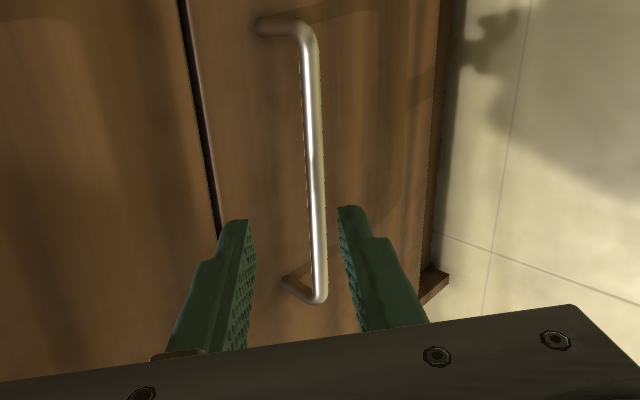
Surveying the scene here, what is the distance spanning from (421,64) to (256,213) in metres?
0.18

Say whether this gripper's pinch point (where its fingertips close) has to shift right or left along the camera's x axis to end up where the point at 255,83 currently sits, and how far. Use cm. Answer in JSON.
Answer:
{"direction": "left", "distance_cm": 2.5}

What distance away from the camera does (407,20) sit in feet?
0.95

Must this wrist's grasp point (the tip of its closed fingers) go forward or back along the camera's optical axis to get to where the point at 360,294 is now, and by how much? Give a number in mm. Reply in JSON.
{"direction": "back", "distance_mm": 54}

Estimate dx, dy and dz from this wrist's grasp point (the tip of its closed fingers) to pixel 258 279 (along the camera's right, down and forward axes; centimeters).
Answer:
(-3.0, 3.7, 9.1)

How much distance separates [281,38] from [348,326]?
0.24m

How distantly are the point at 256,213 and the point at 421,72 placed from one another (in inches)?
7.17

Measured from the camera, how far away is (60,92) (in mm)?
153

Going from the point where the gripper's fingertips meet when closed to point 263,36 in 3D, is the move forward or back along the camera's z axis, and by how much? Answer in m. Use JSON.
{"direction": "forward", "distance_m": 0.041}

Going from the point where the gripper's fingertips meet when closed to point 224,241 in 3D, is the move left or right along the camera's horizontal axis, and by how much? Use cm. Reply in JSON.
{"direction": "left", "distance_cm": 2.4}

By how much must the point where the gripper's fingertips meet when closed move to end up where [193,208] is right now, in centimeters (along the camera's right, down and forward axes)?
(-5.6, -0.9, 4.4)

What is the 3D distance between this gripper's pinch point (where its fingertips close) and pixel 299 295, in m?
0.10

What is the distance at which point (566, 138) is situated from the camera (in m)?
0.37

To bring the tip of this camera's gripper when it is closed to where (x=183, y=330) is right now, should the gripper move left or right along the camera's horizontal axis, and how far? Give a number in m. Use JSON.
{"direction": "left", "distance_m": 0.025}

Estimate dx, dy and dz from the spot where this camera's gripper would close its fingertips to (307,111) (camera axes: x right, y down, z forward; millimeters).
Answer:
(4, -57, 32)

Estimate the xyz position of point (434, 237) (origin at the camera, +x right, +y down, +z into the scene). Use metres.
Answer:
(0.150, 0.049, 0.520)

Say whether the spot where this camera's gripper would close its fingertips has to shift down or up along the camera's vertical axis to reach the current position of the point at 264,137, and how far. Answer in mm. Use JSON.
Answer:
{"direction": "up", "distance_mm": 50}

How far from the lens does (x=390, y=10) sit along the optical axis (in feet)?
0.90

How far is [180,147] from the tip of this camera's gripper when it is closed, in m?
0.08

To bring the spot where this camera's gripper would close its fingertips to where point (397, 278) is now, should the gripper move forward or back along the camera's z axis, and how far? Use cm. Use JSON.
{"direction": "back", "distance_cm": 5.3}
